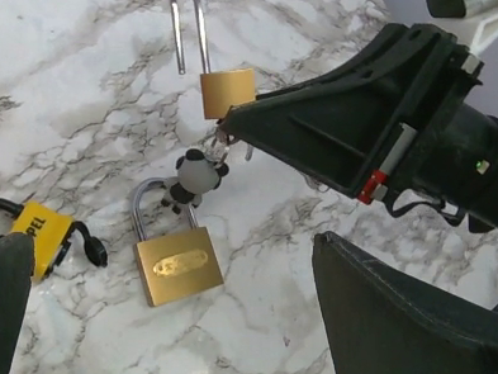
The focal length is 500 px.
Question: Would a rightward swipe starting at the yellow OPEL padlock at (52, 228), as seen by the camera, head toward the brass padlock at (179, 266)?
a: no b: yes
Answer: b

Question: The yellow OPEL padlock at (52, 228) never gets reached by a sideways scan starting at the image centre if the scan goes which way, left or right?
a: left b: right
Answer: b

